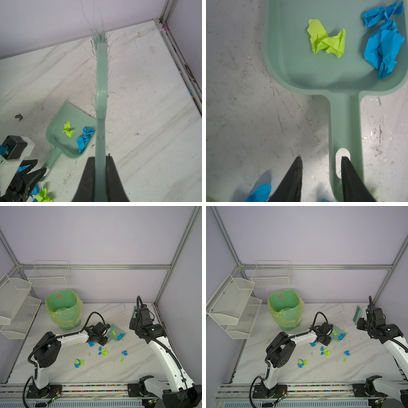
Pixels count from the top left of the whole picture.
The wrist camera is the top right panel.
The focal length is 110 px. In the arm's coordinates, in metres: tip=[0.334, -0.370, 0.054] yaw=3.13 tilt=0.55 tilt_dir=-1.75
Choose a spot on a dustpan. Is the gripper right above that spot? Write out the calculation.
Dustpan: at (297, 61)
Spot straight below the gripper: (318, 150)
Offset right in the image ≈ -0.024 m
Offset up in the image ≈ 0.093 m
Image right, in the arm's axes = (cos(yaw), sin(yaw)) = (cos(3.13), sin(3.13)) = (-1.000, 0.012)
Image up, in the arm's axes = (-sin(yaw), cos(yaw)) = (-0.012, -1.000)
Move = offset right × image right + offset up × image up = -0.024 × (-1.000, 0.012) + 0.093 × (-0.012, -1.000) = (0.023, -0.093) m
Goal = tip + move = (0.334, -0.370) + (0.023, -0.093) = (0.357, -0.463) m
Length of the move = √(0.023² + (-0.093)²) = 0.096 m
Lined up (within 0.02 m)? 0.096 ≥ 0.02, so no
